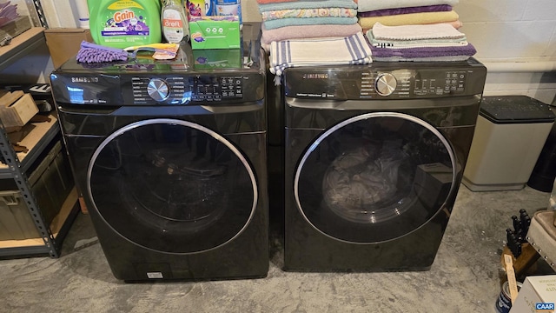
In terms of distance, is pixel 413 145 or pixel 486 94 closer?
pixel 413 145

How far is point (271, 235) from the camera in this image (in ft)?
6.09

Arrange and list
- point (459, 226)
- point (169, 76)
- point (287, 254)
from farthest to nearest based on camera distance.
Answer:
point (459, 226), point (287, 254), point (169, 76)

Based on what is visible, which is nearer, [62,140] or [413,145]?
[413,145]

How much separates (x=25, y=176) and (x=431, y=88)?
145cm

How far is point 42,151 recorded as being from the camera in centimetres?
167

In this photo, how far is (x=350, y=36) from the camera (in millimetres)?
1436

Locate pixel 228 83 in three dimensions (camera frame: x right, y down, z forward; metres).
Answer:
(-0.14, -0.21, 1.18)

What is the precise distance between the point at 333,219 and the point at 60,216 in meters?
1.22

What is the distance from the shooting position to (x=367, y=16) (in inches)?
57.2

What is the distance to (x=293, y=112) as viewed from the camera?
124 centimetres

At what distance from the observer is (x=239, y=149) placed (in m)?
1.27

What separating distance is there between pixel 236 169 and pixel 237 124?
0.16 meters

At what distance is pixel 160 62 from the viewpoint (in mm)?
1256

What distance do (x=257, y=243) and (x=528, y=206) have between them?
4.62ft

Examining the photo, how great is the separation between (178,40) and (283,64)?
1.41 feet

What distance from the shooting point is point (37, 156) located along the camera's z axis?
1597 mm

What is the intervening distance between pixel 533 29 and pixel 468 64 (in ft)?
3.40

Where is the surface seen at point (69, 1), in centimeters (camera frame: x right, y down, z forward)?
(-91, -68, 179)

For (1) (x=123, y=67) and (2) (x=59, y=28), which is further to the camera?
(2) (x=59, y=28)

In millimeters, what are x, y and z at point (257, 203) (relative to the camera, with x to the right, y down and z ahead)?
(-70, 159, 1397)

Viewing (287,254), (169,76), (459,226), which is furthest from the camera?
(459,226)

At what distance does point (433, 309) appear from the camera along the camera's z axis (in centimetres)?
152
